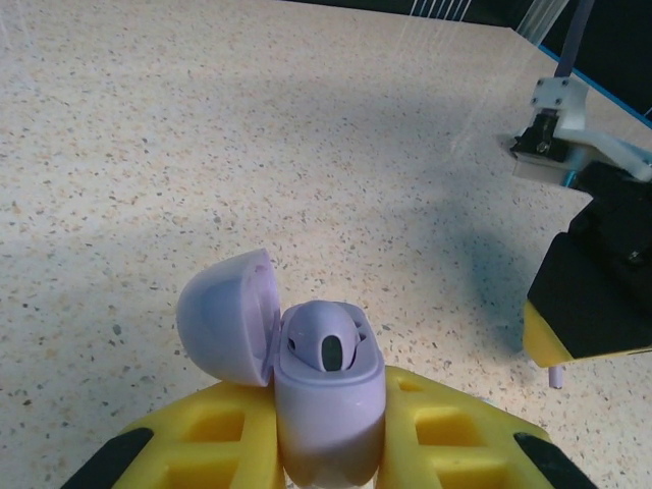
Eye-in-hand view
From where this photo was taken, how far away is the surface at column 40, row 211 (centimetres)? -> 21.1 cm
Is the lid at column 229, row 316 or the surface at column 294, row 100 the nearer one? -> the lid at column 229, row 316
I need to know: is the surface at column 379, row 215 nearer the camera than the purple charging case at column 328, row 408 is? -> no
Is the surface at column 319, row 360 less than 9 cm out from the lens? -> yes
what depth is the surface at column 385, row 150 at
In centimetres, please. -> 34.0 cm
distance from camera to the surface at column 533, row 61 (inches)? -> 24.5 in
